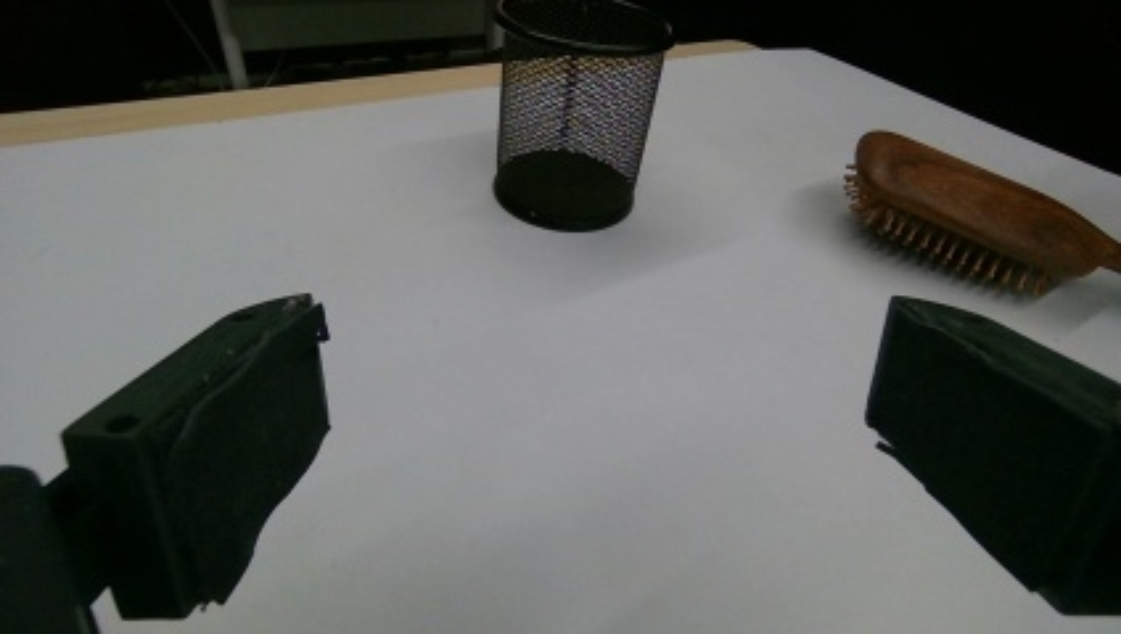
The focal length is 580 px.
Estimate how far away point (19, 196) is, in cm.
28.3
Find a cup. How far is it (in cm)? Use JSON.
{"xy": [585, 46], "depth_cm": 24.9}
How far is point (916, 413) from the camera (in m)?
0.083
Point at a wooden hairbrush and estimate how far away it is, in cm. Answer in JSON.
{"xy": [974, 220], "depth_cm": 31.1}
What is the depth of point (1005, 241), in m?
0.299
